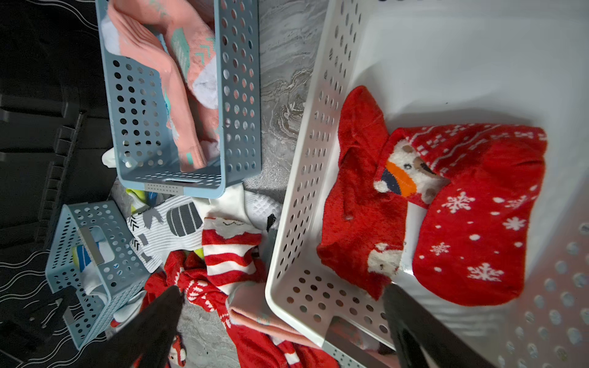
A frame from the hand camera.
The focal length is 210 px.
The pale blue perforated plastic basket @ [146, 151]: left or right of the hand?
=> left
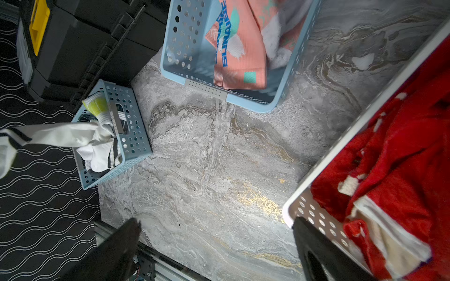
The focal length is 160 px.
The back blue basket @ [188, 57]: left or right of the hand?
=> left
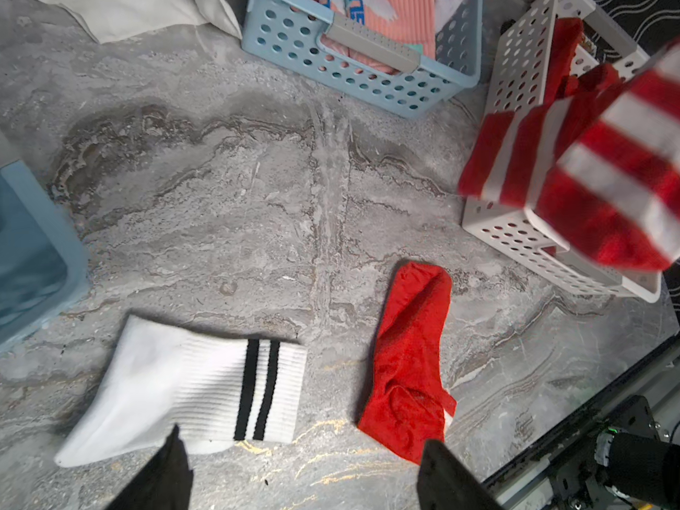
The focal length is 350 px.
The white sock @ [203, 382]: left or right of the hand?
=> left
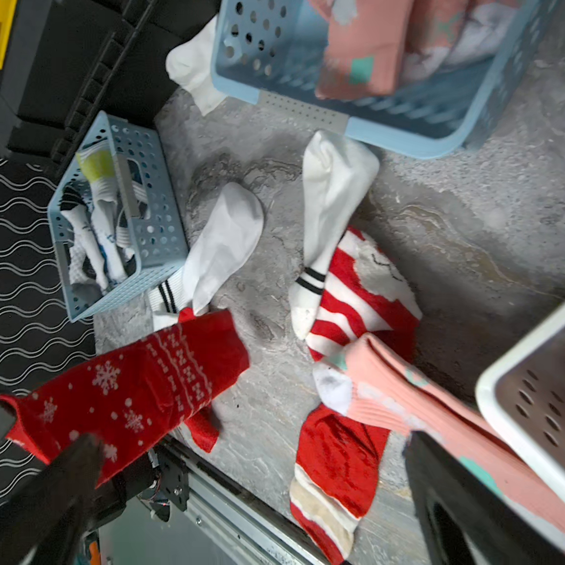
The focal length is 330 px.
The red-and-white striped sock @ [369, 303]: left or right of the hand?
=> right
